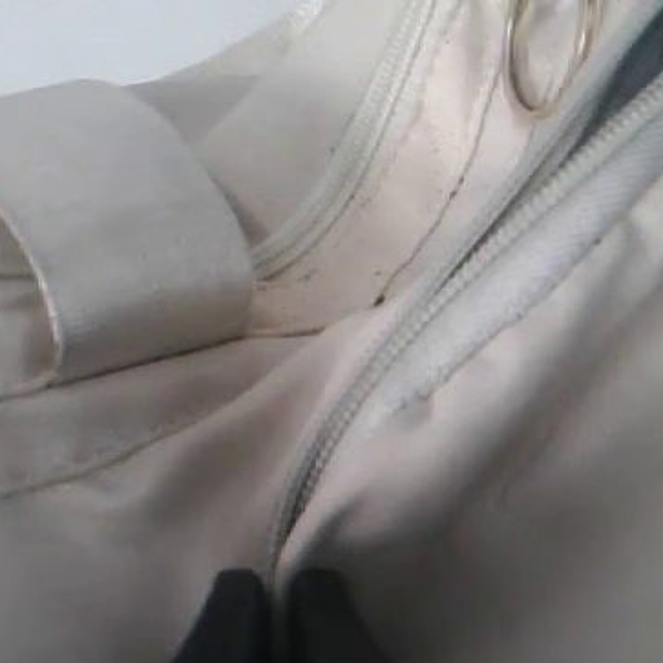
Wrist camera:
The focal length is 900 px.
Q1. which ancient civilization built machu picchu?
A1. the inca built machu picchu.

Q2. Would you need to slide right to line up with the ribbed zipper track at (486, 313)? (Y/N)
A2. Y

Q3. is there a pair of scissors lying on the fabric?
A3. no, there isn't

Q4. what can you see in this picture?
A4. there's beige fabric with zippers, a wide fabric loop or strap, a metal ring, a pale background and two dark gripper tips.

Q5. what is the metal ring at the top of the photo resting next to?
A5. the metal ring is next to a zipper on the beige fabric.

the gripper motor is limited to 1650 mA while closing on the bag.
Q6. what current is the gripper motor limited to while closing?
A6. it's limited to 1650 mA.

